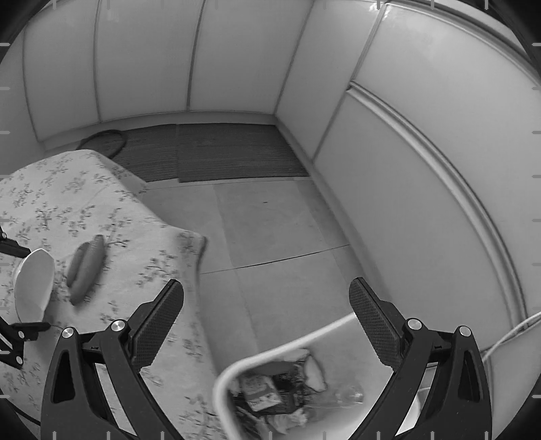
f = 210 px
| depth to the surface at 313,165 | 696 mm |
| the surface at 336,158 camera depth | 583 mm |
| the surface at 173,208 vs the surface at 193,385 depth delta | 423 mm |
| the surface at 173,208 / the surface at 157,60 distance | 570 mm |
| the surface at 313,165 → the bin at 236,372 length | 668 mm |
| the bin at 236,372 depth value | 153 mm |
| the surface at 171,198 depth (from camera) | 578 mm |
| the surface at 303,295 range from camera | 503 mm |
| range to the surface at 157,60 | 509 mm |
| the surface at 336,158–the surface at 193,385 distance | 628 mm |
